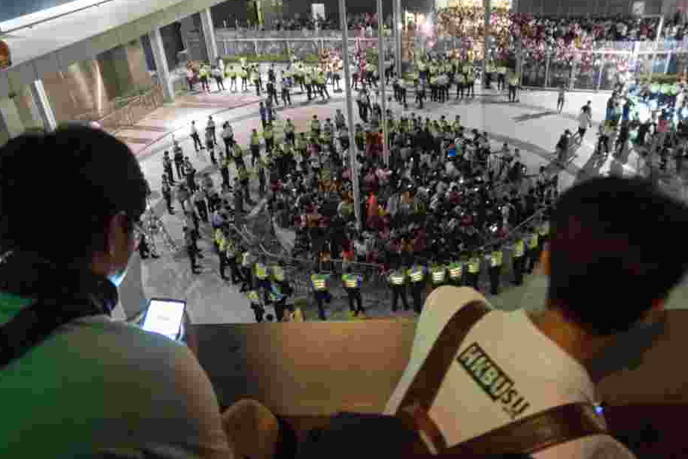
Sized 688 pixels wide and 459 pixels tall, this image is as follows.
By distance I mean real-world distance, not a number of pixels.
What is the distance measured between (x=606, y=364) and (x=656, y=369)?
1.32 meters

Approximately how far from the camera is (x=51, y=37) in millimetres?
18855

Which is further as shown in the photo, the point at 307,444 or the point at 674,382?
the point at 674,382

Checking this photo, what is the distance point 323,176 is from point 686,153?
10406mm

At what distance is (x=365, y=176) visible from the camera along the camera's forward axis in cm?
1371

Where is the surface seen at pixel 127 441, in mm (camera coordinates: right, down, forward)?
(-423, 414, 1066)

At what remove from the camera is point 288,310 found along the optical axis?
1057 cm

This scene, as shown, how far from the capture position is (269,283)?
10.7m

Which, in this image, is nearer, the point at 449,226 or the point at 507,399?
the point at 507,399

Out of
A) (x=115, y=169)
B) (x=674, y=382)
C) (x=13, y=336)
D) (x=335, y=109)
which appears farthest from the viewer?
(x=335, y=109)

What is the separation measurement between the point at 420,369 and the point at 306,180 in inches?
502

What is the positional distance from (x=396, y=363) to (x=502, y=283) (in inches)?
369

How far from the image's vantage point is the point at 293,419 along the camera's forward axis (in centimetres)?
229

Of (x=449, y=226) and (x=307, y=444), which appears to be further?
(x=449, y=226)

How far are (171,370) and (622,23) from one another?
94.5 feet

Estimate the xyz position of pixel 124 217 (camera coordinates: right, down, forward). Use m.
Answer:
(-0.54, -0.03, 1.33)

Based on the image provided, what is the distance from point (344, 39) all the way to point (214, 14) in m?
26.4

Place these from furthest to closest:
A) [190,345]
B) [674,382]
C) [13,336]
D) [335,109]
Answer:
[335,109] → [190,345] → [674,382] → [13,336]

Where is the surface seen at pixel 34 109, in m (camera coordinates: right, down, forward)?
(-10.69, -4.17, 18.71)

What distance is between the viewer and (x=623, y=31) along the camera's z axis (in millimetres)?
23405

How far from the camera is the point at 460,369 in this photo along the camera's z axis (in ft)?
4.28

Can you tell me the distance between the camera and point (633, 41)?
20.2 m

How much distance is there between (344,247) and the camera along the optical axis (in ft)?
38.5
